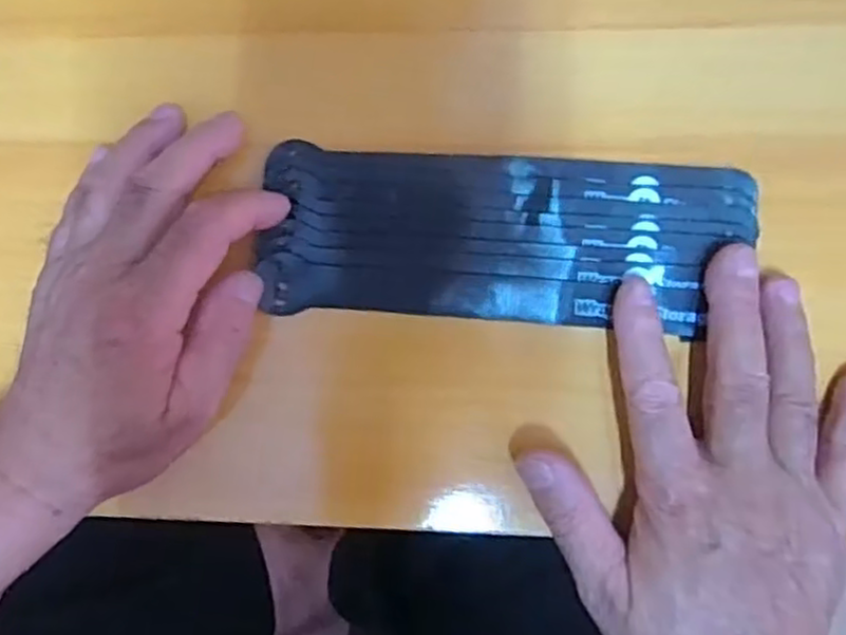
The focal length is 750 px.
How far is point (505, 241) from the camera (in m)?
0.311
